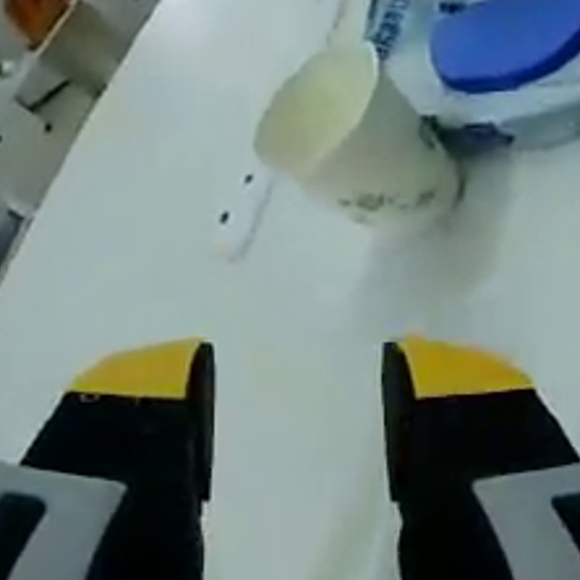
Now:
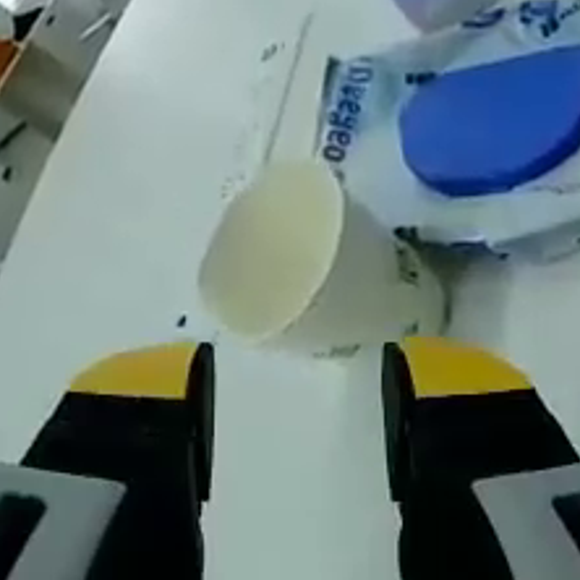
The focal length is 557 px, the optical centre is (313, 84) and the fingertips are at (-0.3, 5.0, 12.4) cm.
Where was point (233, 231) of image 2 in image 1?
[289, 99]
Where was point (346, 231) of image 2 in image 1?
[382, 95]
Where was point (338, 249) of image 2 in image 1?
[374, 102]
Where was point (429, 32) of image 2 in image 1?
out of view
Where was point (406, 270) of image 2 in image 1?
[427, 141]
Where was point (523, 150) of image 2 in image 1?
[530, 56]
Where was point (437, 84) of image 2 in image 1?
[465, 12]
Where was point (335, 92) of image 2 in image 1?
[379, 17]
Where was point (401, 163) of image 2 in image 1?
[430, 70]
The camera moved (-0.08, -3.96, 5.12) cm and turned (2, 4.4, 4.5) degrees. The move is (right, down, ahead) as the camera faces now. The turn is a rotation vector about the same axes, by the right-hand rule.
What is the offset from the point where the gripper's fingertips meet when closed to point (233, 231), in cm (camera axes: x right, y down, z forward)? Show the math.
Same point in image 1: (289, 99)
Lens distortion: small
Corrected for the turn = (289, 99) rotated by (-2, -4.4, -4.5) degrees = (248, 122)
Disparity in y = 122 − 231 = -109 px
Pixels from centre = 122 − 84 = 38 px
Depth = (focal length × move down − pixels from centre × move ahead) / disparity = (557 × (-3.96) − 38 × 5.12) / (-109) = (-2205.72 − 194.56) / (-109) = -2400.28 / (-109) = 22.0 cm
Right of the camera ≈ -3.2 cm
Down from the camera ≈ 6.0 cm
From the fingertips = (right, down, depth) − fingertips = (-3.2, 6.0, 22.0) − (-0.3, 5.0, 12.4) = (-2.9, 1.0, 9.6) cm
Between the fingers? no
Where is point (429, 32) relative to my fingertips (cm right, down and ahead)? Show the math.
Same point in image 1: out of view, so can't triangulate
Depth by eye ≈ 31.8 cm
Right of the camera ≈ 6.8 cm
Down from the camera ≈ -3.0 cm
From the fingertips = (right, down, depth) − fingertips = (6.8, -3.0, 31.8) − (-0.3, 5.0, 12.4) = (7.1, -8.0, 19.4) cm
Between the fingers? no
